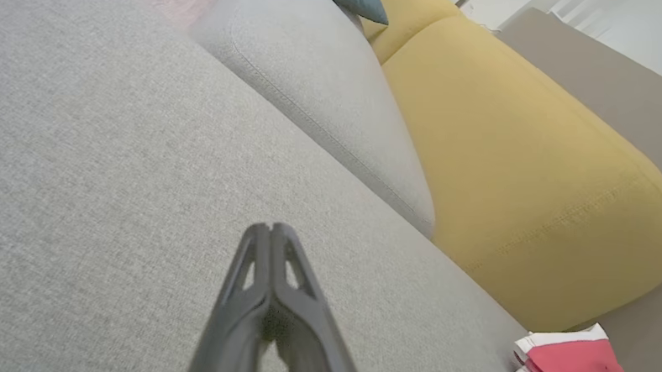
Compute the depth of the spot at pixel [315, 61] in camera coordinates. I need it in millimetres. 749 millimetres
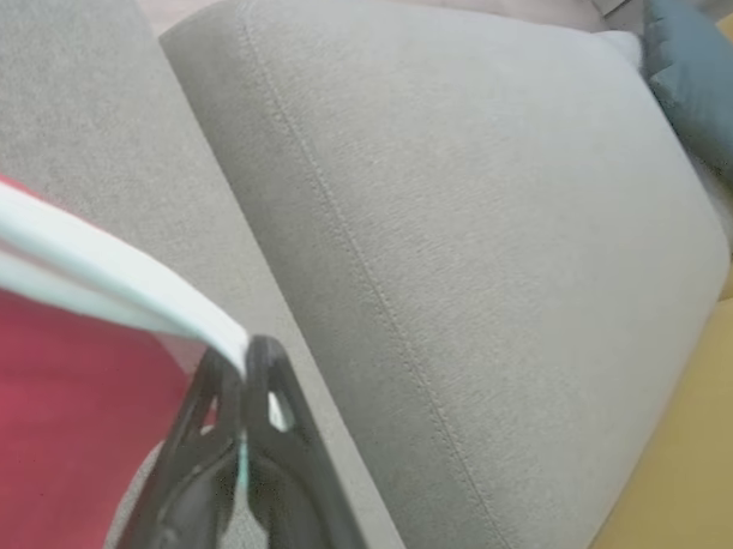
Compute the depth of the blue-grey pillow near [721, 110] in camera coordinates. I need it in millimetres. 1354 millimetres
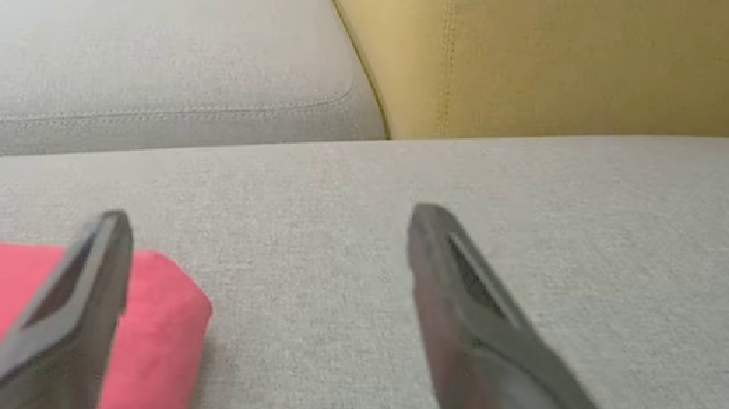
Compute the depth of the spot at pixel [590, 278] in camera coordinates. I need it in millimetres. 325 millimetres
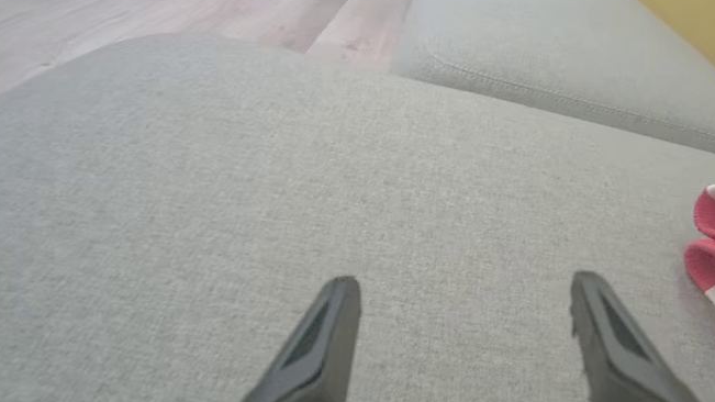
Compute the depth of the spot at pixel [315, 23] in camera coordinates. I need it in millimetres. 1744 millimetres
